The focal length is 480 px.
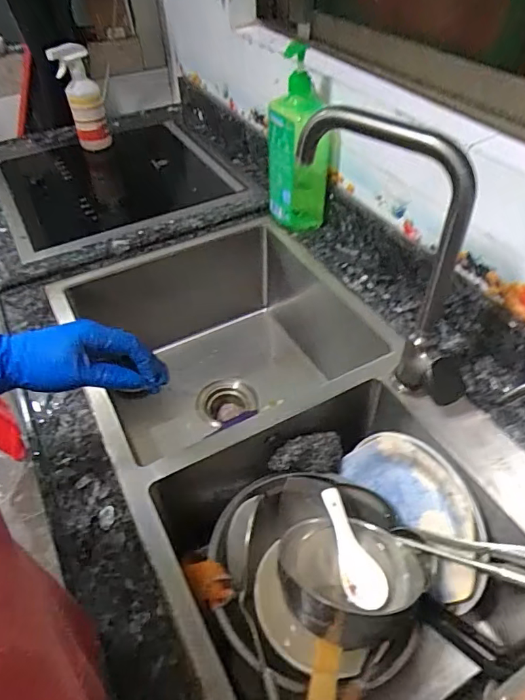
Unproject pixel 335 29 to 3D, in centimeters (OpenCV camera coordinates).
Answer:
(11.1, -49.0, 73.8)

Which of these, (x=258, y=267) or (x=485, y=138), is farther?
(x=258, y=267)

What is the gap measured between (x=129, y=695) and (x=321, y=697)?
16.7 centimetres

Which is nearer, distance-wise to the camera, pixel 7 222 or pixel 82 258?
pixel 82 258

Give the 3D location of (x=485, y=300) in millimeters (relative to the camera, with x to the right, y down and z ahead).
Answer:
(289, -64, 625)

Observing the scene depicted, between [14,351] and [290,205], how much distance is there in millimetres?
563

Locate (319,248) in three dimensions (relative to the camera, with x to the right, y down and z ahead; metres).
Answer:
(0.097, -0.171, 0.814)

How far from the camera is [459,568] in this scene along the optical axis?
539 mm

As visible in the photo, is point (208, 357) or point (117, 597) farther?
point (208, 357)

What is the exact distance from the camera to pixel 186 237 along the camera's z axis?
84.4 cm

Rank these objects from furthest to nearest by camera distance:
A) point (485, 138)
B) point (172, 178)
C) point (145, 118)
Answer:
1. point (145, 118)
2. point (172, 178)
3. point (485, 138)

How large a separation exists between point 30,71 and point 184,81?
35.0 cm

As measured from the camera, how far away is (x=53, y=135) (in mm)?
1116

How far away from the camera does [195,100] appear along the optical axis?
1160 mm

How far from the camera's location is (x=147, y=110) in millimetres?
1185

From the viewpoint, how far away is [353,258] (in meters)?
0.805

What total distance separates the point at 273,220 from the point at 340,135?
212mm

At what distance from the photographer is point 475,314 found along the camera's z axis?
25.45 inches

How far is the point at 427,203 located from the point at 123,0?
0.972 metres

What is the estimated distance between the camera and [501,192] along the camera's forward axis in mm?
564

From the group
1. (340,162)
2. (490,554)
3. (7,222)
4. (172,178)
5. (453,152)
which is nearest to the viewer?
(453,152)

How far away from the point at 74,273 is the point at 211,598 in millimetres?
524

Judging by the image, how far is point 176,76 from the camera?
1.242 m
